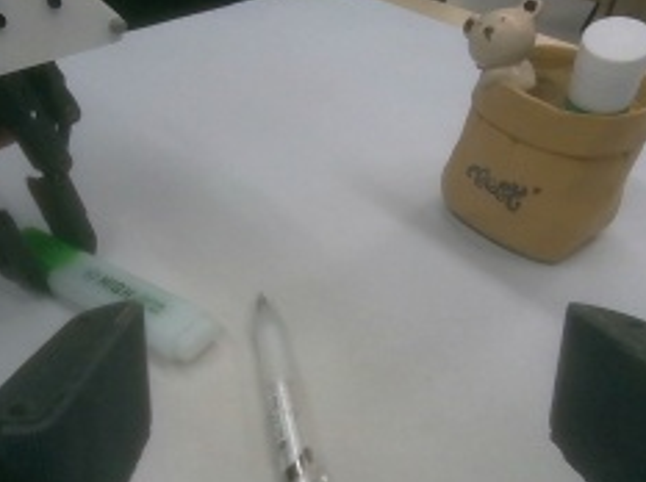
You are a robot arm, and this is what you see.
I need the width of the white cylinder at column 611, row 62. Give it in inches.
1.0 inches
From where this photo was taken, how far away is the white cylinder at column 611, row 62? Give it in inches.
8.7 inches
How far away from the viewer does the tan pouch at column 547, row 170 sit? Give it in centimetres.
25.8 centimetres
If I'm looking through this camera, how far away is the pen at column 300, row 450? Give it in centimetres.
20.3 centimetres
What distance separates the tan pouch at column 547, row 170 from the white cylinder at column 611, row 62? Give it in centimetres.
5.1 centimetres
